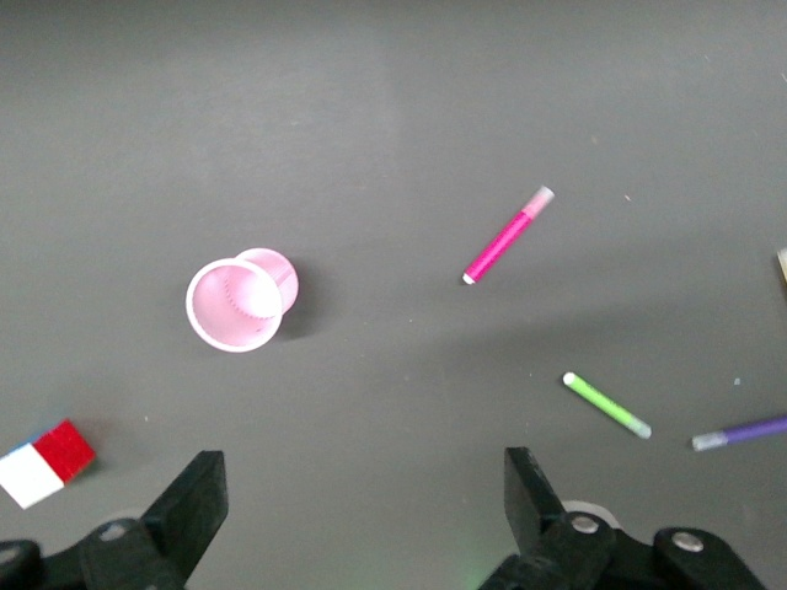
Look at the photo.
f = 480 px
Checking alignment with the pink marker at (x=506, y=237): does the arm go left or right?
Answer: right
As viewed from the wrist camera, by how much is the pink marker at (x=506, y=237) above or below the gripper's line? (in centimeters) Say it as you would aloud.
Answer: ten centimetres up
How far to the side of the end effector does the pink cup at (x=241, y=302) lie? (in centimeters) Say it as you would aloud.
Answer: seventeen centimetres left
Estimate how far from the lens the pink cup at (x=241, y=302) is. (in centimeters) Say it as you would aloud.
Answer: fifty-four centimetres
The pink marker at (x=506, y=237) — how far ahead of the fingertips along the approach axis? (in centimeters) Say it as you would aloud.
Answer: thirty-seven centimetres
